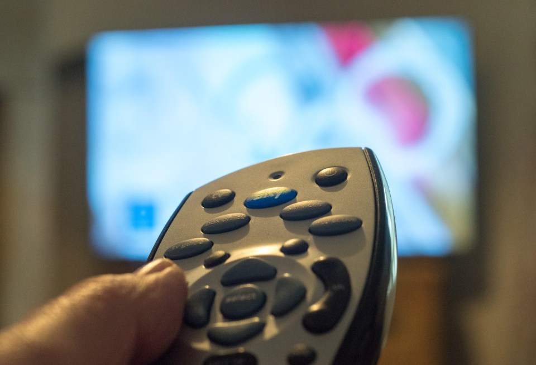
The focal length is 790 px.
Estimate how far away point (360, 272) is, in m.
0.196
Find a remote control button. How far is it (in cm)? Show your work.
Pixel: (331, 296)
Opposite edges: (320, 332), (338, 259)
Size in pixels = sqrt((338 - 320)^2 + (332 - 259)^2) = 75 px
Real size ≈ 1.8 cm
Distance from the camera = focal length * real size / size in pixels = 790 * 1.8 / 75 = 19.0 cm
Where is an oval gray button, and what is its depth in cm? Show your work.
Pixel: (235, 331)
Opposite edges: (208, 337), (265, 323)
Size in pixels = sqrt((265 - 208)^2 + (337 - 323)^2) = 59 px
Real size ≈ 1.4 cm
Distance from the camera = focal length * real size / size in pixels = 790 * 1.4 / 59 = 18.7 cm
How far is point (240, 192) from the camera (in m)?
0.240
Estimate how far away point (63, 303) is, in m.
0.188
